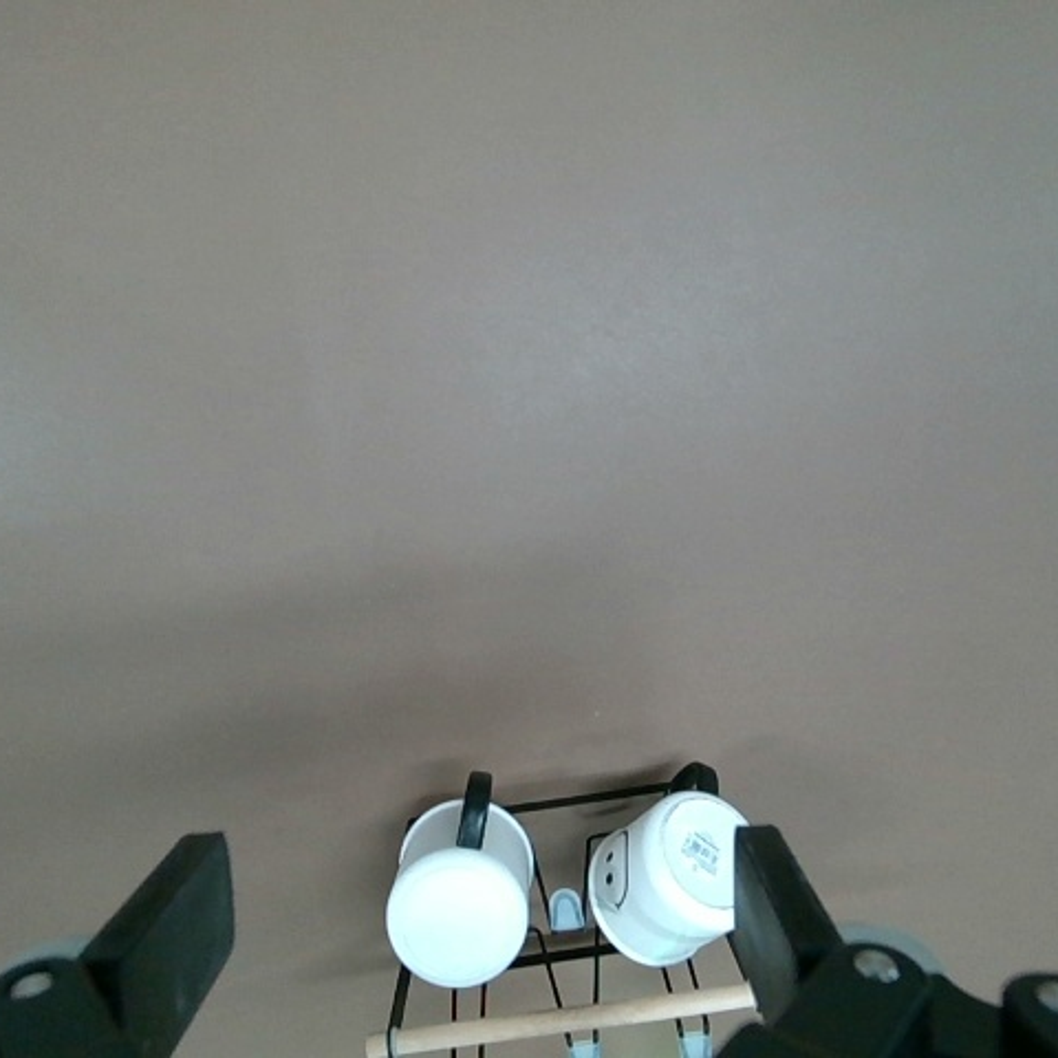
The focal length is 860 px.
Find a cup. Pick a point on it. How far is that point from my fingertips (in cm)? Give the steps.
Where the fingertips would meet: at (485, 843), depth: about 16.4 cm
Cup: at (459, 898), depth: about 51.9 cm
Ahead = object depth - fingertip depth = 51.9 - 16.4 = 35.5 cm
Right of the fingertips: about -3.9 cm
Down from the fingertips: about 16.4 cm
Total distance = sqrt(ahead^2 + right^2 + down^2) = sqrt(35.5^2 + (-3.9)^2 + 16.4^2) = 39.3 cm
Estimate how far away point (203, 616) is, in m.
0.637
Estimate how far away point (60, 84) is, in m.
0.587
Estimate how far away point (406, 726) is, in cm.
65.2
